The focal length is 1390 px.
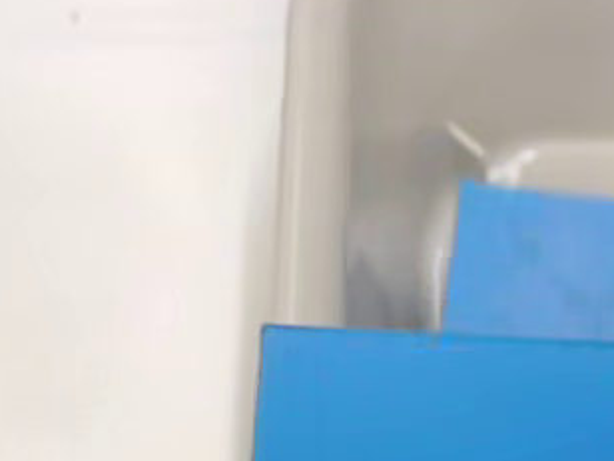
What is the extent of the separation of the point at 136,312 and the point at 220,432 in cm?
3.9

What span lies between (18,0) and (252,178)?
9.5cm

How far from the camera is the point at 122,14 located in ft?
1.259

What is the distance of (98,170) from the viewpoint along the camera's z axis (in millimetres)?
363

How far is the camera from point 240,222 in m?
0.352

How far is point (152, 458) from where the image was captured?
325 mm

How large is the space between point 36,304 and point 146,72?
7.3cm

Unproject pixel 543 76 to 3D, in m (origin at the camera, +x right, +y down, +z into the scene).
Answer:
(0.057, -0.038, 0.327)

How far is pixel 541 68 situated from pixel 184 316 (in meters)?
0.106

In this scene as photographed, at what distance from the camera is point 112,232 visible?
13.95 inches

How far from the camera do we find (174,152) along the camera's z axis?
363 millimetres

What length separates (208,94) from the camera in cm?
37.0

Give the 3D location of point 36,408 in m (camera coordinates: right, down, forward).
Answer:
(-0.067, 0.043, 0.334)

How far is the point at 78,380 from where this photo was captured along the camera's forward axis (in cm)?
33.6

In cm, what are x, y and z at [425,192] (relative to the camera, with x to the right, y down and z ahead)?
(2.8, -0.9, 33.1)

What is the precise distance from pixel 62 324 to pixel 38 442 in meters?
0.032

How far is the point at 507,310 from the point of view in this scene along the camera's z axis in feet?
0.921

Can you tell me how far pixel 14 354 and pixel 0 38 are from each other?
98 mm
